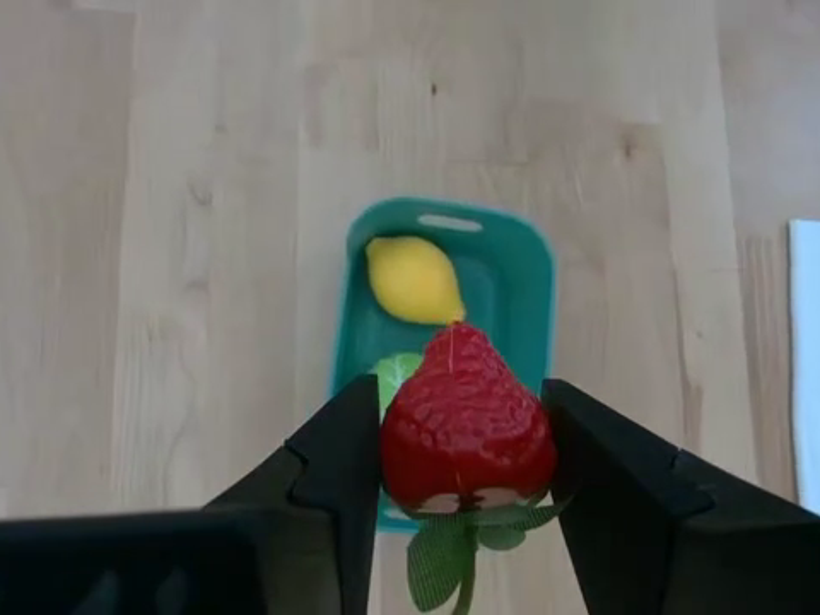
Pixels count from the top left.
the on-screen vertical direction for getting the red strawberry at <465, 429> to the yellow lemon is up
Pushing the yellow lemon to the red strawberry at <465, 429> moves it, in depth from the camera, closer
